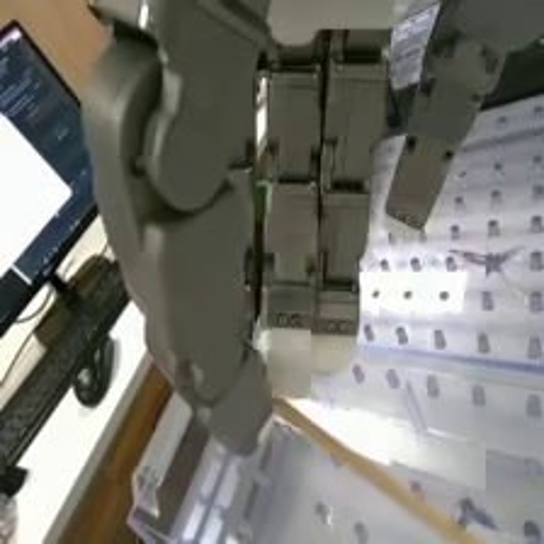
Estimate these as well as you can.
Q: farther from camera: the point at column 482, row 474 than the point at column 457, row 295?
A: No.
Q: farther from camera: the point at column 406, row 61 than the point at column 469, row 428?
A: Yes.
Q: farther from camera: the point at column 59, row 47 than the point at column 426, row 275?
A: Yes.
Q: Find the depth of the point at column 108, row 421. Roughly is fine. Answer in a sentence.
A: From where the picture was taken, the point at column 108, row 421 is about 474 millimeters away.
Q: Report the point-to-point distance between the point at column 108, row 421 and the point at column 482, row 474. Roughly is fine. Answer in a sentence.
A: distance from the point at column 108, row 421 to the point at column 482, row 474 is roughly 470 millimeters
